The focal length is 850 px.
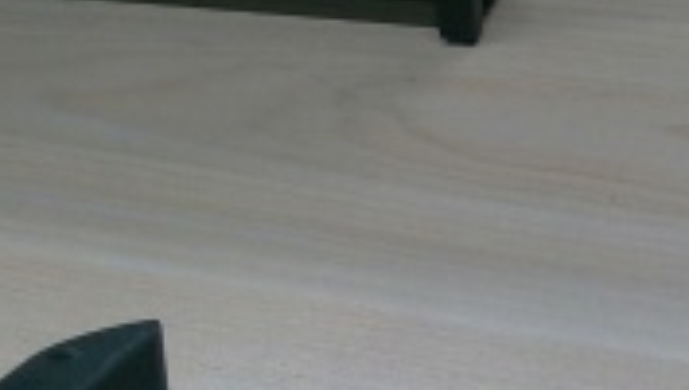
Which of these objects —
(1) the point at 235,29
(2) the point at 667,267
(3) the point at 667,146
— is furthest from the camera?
(1) the point at 235,29

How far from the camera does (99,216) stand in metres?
0.278

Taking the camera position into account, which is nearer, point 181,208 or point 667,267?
point 667,267

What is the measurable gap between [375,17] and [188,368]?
0.174 metres

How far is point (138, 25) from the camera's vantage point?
14.46 inches

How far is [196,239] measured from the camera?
0.863ft

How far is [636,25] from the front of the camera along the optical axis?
317mm

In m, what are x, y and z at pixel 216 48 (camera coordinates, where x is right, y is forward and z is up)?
(-0.047, 0.346, 0.055)

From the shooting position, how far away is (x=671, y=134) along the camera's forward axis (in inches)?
10.47

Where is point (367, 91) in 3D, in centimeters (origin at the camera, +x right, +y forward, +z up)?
(1.0, 30.9, 3.6)

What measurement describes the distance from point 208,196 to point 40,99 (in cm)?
9.4

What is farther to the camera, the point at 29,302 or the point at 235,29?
the point at 235,29

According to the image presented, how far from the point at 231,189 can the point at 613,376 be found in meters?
0.136

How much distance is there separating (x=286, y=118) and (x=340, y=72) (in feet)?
0.105

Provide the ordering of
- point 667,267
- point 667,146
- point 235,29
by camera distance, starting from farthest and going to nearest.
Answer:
1. point 235,29
2. point 667,146
3. point 667,267

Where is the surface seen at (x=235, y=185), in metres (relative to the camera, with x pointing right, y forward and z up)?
(-0.033, 0.280, 0.002)

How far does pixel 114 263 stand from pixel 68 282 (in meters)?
0.014

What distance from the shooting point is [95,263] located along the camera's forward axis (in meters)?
0.262

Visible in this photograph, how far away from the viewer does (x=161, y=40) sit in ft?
1.169

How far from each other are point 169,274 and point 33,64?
14.2 cm

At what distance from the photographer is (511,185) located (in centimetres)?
25.9

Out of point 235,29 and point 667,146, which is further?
point 235,29

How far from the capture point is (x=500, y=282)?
9.05 inches
